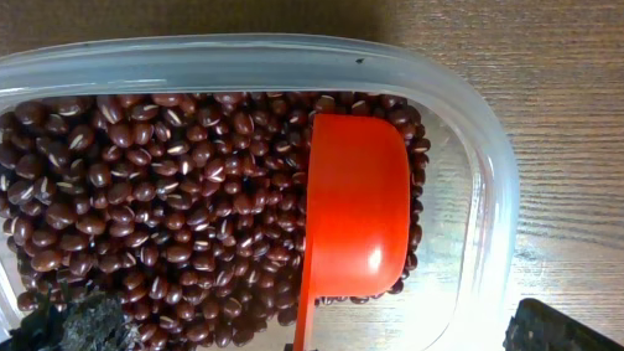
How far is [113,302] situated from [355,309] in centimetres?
14.5

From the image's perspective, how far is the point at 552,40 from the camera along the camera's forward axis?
0.155 m

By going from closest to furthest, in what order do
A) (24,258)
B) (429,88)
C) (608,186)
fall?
(429,88) < (24,258) < (608,186)

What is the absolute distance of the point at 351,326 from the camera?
0.713 feet

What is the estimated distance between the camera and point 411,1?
0.152 meters

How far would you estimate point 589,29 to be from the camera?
153 mm

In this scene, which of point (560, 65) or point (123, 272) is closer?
point (123, 272)

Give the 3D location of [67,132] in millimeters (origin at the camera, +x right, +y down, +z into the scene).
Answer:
(-67, -12, 111)

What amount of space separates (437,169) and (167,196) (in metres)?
0.115

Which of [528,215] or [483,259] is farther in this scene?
[528,215]

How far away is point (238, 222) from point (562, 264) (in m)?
0.165

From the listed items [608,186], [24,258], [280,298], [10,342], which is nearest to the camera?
[10,342]

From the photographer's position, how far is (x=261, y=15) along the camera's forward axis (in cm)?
15.6

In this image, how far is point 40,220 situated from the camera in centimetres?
11.9

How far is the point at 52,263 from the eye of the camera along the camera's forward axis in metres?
0.120

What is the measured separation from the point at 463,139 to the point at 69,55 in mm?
98

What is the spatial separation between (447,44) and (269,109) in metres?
0.080

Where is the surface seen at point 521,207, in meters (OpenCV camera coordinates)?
(0.098, 0.015, 0.185)

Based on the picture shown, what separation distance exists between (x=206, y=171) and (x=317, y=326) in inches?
5.11

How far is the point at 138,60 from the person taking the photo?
3.68 inches

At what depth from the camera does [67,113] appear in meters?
0.108

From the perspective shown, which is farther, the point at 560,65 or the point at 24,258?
the point at 560,65

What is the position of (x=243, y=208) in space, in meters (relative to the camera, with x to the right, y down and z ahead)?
(-0.022, 0.011, 0.130)
